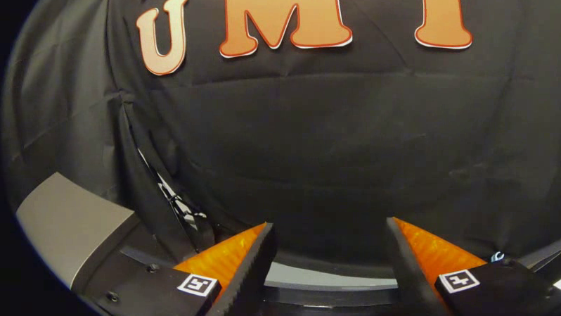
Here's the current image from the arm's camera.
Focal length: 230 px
**What's the z-distance of the spot at pixel 300,262 from the camera?
Options: 285 centimeters | 181 centimeters | 114 centimeters**
114 centimeters

**So how far away from us is the spot at pixel 201,185 in this picture?
Options: 60 centimeters | 105 centimeters**
105 centimeters

**The spot at pixel 450,280 and the spot at pixel 155,127: which is further from the camera?
Options: the spot at pixel 155,127 | the spot at pixel 450,280**
the spot at pixel 155,127

**Give me the depth of the spot at pixel 455,280.
Options: 9 centimeters | 4 centimeters | 6 centimeters**
6 centimeters

**Which is more close to camera, the spot at pixel 271,92 or the spot at pixel 234,156?
Options: the spot at pixel 271,92 | the spot at pixel 234,156**
the spot at pixel 271,92

**what's the real distance the spot at pixel 450,280 to the spot at pixel 155,127
Options: 198 centimeters | 66 centimeters | 115 centimeters**
115 centimeters

